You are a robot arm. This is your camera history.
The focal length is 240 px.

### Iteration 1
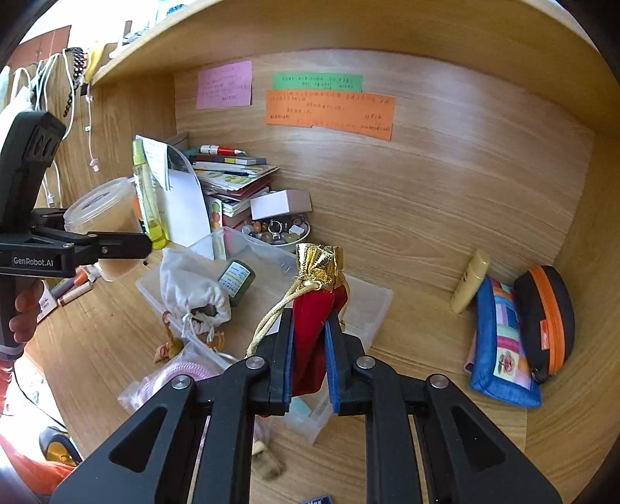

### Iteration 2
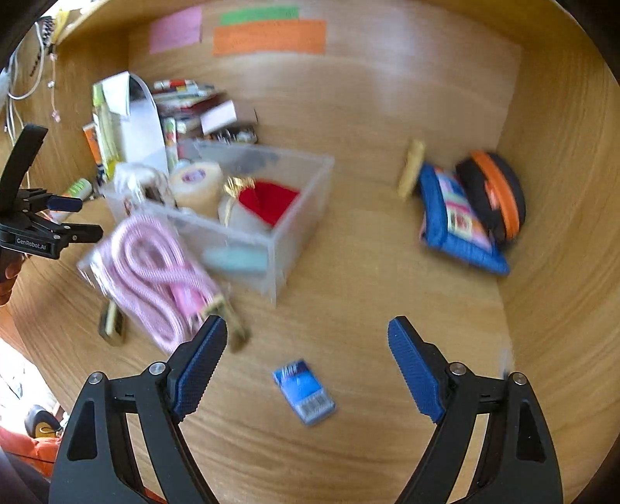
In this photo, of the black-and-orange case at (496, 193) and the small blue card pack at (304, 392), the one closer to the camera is the small blue card pack.
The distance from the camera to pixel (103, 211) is 298 mm.
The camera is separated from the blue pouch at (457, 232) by 233 mm.
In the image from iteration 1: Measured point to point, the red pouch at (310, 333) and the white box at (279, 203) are 274 mm apart.
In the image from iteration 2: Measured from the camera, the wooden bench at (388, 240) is 295 mm away.
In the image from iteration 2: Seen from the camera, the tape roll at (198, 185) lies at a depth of 230 mm.
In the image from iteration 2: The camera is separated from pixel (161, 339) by 155 mm.
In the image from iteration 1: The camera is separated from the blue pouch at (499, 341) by 198 mm.
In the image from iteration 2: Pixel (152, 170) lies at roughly 210 mm from the camera.
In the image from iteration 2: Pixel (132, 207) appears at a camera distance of 201 mm.
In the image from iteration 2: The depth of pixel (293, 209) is 186 mm.
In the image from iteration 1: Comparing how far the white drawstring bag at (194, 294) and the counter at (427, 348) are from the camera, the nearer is the white drawstring bag.
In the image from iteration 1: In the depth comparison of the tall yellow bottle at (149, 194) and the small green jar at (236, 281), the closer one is the small green jar.
